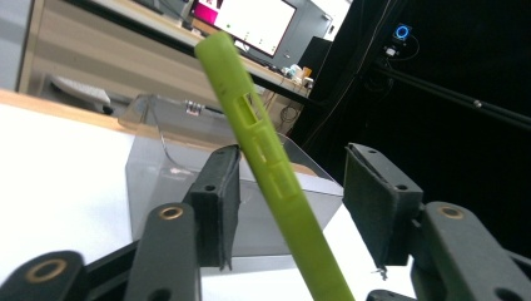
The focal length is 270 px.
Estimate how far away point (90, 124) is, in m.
0.428
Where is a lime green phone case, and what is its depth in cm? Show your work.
Position in the image: (229, 78)
Opposite edges: (257, 179), (290, 163)
Apparent size = √((290 − 257)² + (179 − 163)²) = 37 px
Physical size ≈ 1.3 cm
Depth = focal length × physical size ÷ apparent size = 270 × 1.3 ÷ 37 = 9.5 cm
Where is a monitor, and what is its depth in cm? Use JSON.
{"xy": [254, 20], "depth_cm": 175.3}
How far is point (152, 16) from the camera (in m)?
1.228
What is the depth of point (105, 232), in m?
0.240
